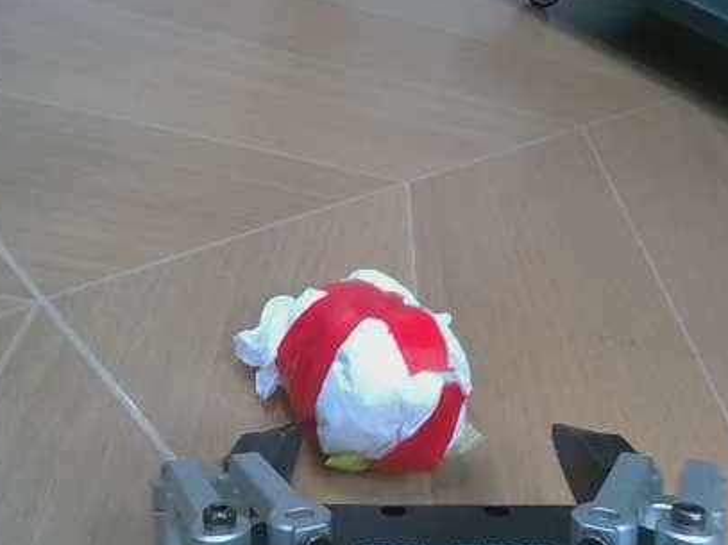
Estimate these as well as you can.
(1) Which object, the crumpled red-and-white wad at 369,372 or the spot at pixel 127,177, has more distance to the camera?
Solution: spot at pixel 127,177
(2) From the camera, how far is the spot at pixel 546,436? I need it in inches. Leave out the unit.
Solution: 10.3
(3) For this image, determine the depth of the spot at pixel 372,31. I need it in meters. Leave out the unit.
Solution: 0.567
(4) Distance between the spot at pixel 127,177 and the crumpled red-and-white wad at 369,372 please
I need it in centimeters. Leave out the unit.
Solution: 17.6
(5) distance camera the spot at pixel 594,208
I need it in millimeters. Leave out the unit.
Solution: 419
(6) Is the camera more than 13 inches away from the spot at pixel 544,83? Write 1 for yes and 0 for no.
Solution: 1
